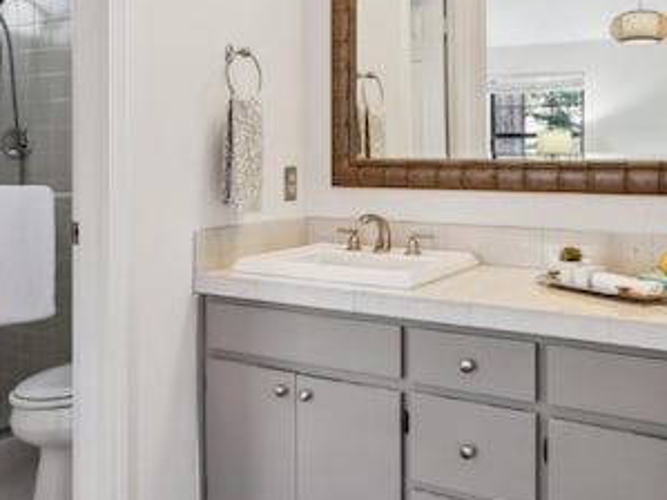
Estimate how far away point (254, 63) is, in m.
2.386
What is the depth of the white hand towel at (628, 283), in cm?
178.9
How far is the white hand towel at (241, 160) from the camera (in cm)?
228.1
